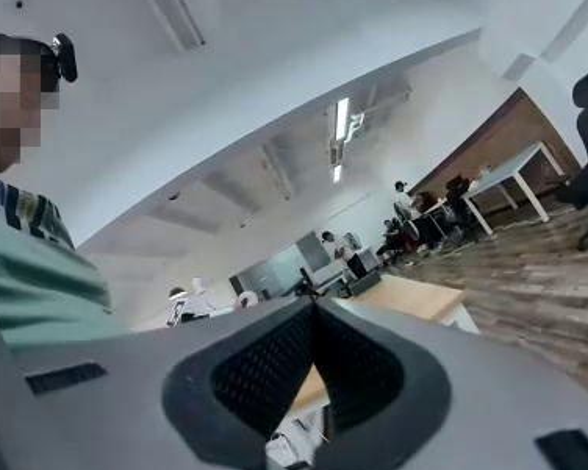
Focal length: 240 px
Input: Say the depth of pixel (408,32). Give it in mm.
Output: About 1502 millimetres.
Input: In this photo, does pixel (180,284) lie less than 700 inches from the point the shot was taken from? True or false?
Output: True.
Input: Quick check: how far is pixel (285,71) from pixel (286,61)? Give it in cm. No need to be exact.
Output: About 11 centimetres.
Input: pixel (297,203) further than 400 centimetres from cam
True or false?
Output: True.
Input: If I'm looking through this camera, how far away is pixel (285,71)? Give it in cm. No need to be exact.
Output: About 162 centimetres.
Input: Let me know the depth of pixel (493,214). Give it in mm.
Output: About 3437 millimetres.
